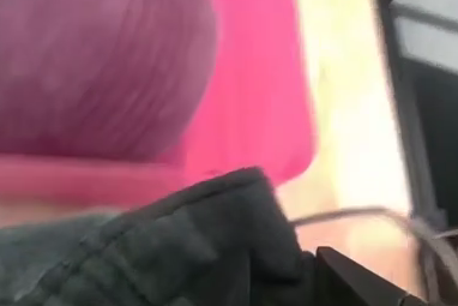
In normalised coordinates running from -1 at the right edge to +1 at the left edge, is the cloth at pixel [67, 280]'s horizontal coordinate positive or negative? Positive
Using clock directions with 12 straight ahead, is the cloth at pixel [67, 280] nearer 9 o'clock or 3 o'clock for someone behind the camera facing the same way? 9 o'clock
